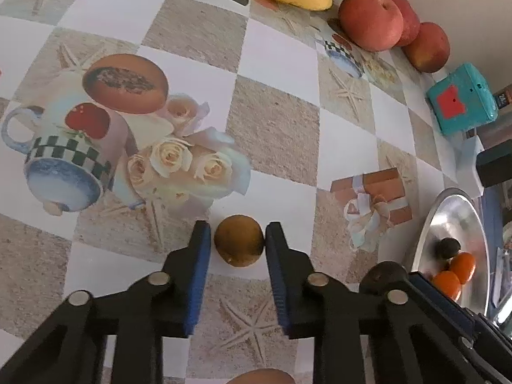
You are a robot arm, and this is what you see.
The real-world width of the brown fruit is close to 23 mm.
